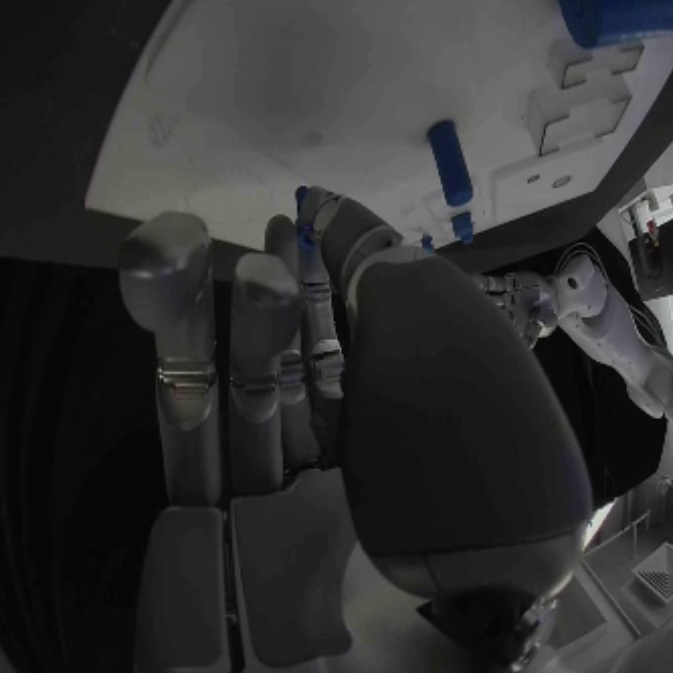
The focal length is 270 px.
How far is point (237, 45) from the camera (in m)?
0.069
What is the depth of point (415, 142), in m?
0.144
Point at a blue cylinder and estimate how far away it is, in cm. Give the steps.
Location: (445, 142)
Edge pixels: (439, 122), (462, 204)
Span in the image = sqrt((462 - 439)**2 + (204 - 122)**2) = 85 px
Actual span ~ 3.8 cm
Distance from the camera = focal length * actual span / span in the image = 270 * 3.8 / 85 = 12.1 cm
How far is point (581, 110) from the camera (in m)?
0.120
